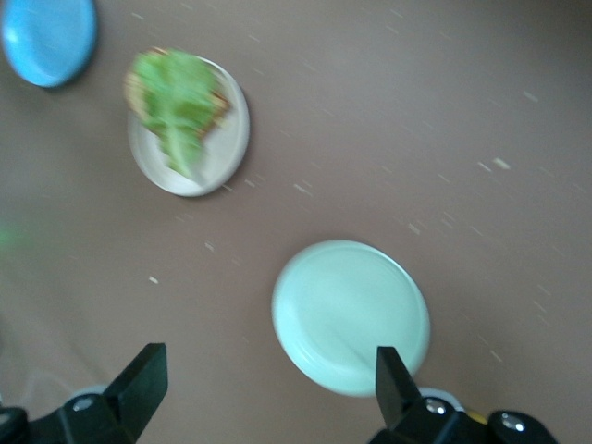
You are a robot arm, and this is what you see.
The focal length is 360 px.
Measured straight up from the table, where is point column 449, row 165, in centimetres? 0 centimeters
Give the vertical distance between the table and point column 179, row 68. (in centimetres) 5 centimeters
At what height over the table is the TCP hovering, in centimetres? 32 centimeters
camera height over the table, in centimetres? 47 centimeters
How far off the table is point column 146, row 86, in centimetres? 5 centimeters
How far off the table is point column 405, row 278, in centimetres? 2 centimeters
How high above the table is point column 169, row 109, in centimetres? 5 centimeters
